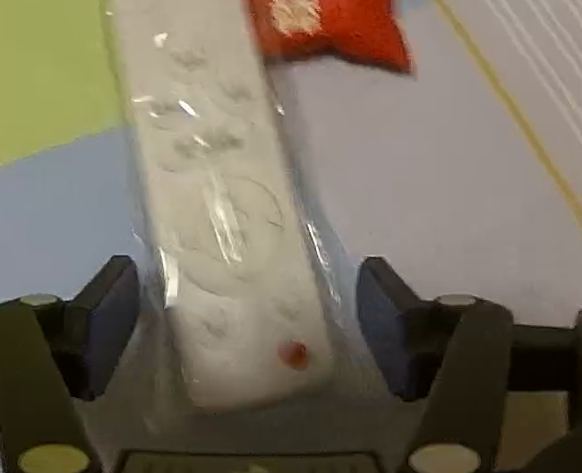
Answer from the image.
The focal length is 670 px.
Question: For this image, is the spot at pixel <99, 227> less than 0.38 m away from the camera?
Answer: Yes

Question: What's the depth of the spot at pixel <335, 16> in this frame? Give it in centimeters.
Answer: That's 19.2 cm.

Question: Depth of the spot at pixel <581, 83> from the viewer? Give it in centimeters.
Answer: 20.6 cm.

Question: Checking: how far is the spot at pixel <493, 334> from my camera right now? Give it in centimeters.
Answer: Estimated at 9.4 cm.

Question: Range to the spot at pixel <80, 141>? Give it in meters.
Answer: Approximately 0.195 m.

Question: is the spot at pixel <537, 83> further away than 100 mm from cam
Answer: Yes

